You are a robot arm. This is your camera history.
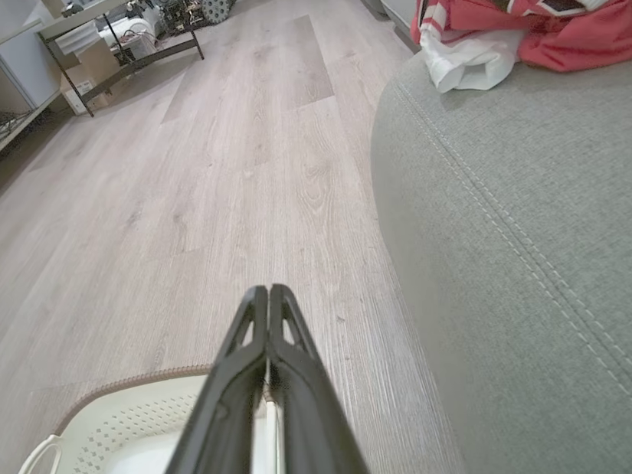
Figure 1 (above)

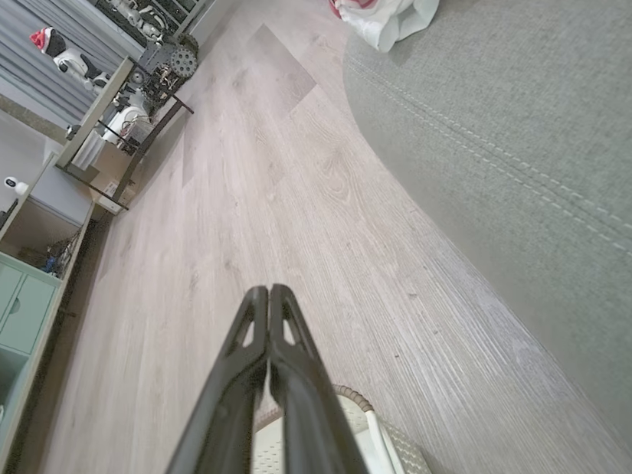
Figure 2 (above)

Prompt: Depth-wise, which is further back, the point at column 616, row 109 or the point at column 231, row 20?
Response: The point at column 231, row 20.

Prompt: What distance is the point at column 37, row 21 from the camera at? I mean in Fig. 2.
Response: 2887 mm.

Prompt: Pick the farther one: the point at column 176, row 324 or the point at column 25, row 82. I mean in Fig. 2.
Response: The point at column 25, row 82.

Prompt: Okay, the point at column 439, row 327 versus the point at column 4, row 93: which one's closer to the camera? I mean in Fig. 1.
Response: The point at column 439, row 327.

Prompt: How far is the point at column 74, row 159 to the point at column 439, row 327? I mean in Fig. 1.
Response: 1805 mm.

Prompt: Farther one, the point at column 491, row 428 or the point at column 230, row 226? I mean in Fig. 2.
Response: The point at column 230, row 226.

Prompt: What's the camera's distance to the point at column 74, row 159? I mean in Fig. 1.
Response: 1607 mm.

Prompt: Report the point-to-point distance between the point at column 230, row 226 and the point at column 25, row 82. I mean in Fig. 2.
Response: 3219 mm.

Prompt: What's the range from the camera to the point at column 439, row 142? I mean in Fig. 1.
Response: 351 mm.

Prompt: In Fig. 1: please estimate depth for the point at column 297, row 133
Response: 1185 mm.

